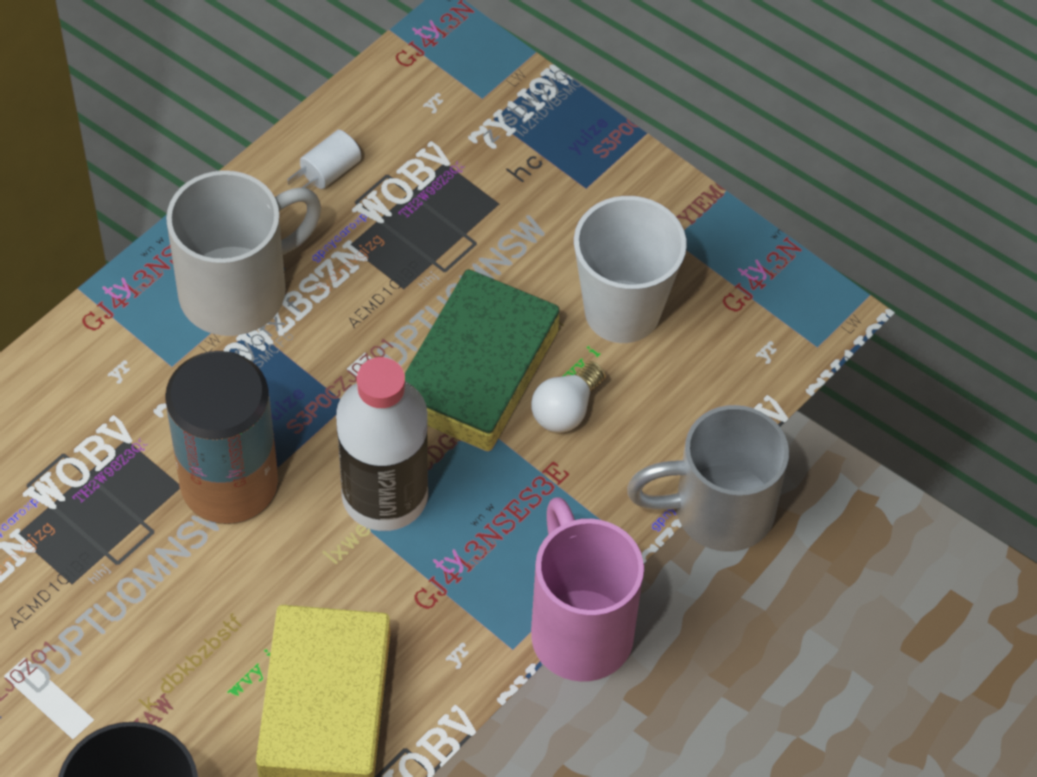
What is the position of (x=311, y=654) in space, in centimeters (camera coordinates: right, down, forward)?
(-13.2, 17.0, 170.2)

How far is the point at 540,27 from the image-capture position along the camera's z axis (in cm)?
283.8

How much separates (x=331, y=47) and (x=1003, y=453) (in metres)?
0.82

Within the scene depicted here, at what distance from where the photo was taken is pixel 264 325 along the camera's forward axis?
6.130ft

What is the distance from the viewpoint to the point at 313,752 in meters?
1.67

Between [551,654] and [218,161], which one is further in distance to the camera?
[218,161]

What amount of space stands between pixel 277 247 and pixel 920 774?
55.6 centimetres

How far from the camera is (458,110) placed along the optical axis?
197.1 centimetres

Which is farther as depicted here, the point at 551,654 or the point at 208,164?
the point at 208,164

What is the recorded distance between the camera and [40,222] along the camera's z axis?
91.76 inches

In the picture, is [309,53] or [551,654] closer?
[551,654]

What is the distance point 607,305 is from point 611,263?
0.06 m

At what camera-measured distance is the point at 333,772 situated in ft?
5.46

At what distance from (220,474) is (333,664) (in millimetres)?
144

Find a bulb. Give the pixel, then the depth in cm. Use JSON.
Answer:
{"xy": [566, 398], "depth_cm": 180.2}

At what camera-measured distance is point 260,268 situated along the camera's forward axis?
1.81 m

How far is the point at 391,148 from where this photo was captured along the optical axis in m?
1.95

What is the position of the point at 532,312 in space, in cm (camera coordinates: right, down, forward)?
(1.0, -5.2, 184.4)
